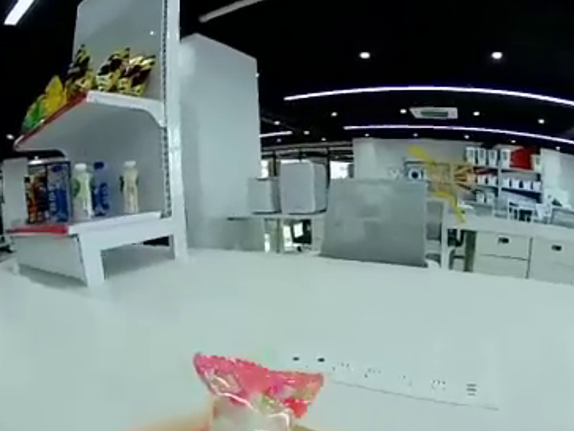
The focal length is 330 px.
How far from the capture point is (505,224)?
82.34 inches

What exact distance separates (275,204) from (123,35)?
1.792 m

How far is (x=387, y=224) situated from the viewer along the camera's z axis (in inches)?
52.92

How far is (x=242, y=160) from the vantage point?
10.996 feet

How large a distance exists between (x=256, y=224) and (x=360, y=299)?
241.1cm

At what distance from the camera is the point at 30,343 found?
1.359ft

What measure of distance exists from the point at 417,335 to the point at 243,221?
2627 millimetres

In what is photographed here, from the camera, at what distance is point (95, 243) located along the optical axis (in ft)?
2.557

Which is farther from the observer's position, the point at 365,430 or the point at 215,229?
the point at 215,229

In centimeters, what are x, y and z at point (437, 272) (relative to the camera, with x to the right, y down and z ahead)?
(41.6, 13.8, 84.0)

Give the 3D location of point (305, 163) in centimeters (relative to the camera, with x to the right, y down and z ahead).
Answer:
(13.8, -39.0, 246.6)

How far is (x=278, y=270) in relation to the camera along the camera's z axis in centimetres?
88.6

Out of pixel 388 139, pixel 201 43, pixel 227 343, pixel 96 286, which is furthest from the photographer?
pixel 388 139

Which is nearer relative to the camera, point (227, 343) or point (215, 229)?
point (227, 343)

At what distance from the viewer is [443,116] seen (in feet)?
17.605

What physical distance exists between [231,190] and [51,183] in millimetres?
2233

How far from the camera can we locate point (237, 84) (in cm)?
333.5

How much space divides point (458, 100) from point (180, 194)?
18.032 feet

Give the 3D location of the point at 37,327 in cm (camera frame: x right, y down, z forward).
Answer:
(-48.0, 19.6, 48.1)

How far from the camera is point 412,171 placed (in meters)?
5.721

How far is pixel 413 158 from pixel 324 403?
235.65 inches

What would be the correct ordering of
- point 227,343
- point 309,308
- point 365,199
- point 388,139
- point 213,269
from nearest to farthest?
point 227,343, point 309,308, point 213,269, point 365,199, point 388,139

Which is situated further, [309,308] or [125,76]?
[125,76]
